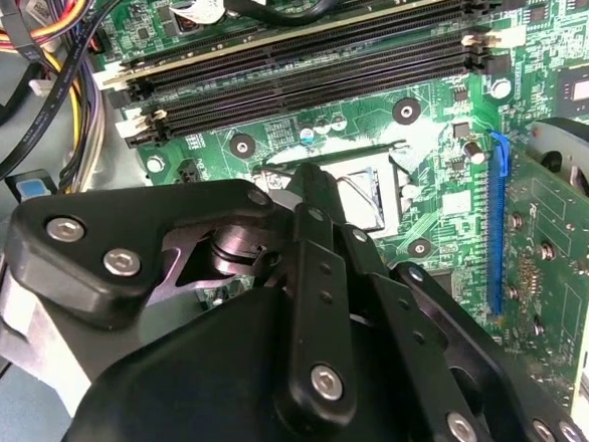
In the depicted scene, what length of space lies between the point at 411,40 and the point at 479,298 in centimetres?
14.9

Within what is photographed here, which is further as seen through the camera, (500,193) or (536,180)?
(500,193)

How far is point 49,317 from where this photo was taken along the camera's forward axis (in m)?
0.066

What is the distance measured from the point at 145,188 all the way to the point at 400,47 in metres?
0.118

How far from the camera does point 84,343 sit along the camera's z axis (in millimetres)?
66

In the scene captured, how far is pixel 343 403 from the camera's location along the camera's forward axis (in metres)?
0.062

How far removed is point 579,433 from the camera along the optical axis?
0.085 meters

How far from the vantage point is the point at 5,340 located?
3.04 inches

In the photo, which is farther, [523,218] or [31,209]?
[523,218]

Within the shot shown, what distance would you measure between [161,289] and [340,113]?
0.380 feet

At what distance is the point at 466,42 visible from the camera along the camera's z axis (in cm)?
15.4

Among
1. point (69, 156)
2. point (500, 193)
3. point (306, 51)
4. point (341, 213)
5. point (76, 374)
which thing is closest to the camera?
point (76, 374)

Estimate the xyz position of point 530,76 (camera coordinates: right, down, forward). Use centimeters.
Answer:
(9.8, -6.0, 16.5)

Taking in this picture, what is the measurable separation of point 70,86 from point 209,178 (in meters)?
0.071

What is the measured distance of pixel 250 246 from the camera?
0.113 metres

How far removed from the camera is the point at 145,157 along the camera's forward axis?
189 mm

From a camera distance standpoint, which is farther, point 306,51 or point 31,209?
point 306,51

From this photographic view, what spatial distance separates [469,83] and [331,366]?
0.147 metres

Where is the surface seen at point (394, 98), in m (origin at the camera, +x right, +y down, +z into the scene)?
(0.043, -0.053, 0.172)

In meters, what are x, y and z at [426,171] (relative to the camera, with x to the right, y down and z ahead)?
(0.063, -0.024, 0.190)

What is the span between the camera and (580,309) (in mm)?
141

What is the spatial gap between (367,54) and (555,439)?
0.452ft

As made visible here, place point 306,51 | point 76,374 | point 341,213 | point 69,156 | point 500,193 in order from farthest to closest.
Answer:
point 69,156, point 500,193, point 306,51, point 341,213, point 76,374
